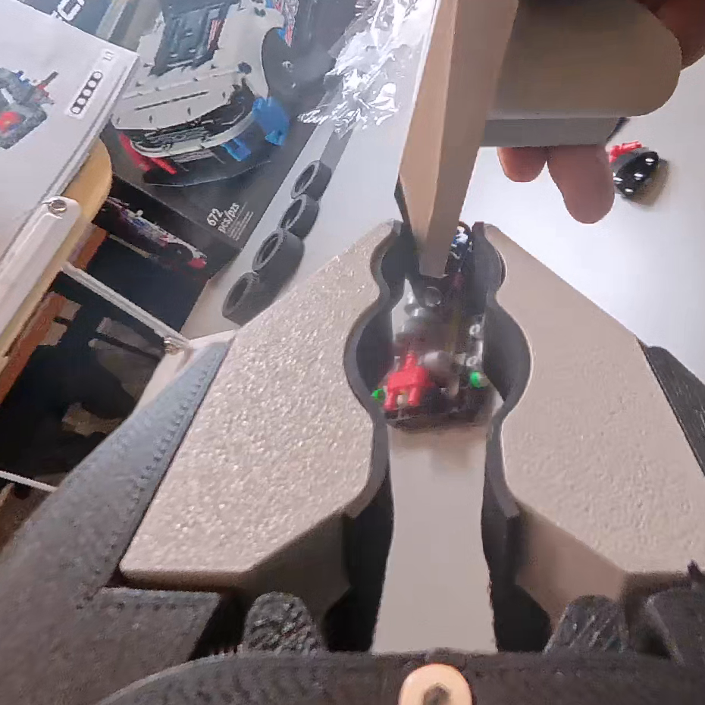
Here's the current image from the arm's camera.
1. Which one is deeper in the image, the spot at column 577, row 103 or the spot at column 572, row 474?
It would be the spot at column 577, row 103.
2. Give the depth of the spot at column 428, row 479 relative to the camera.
Estimated at 10.9 inches.
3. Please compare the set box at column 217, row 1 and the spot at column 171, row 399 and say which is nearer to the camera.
The spot at column 171, row 399, it seems.
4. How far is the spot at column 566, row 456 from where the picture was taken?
3.0 inches from the camera.
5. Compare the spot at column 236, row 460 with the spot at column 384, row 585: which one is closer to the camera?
The spot at column 236, row 460, it seems.
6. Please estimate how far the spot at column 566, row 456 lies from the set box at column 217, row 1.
The distance is about 25.1 inches.
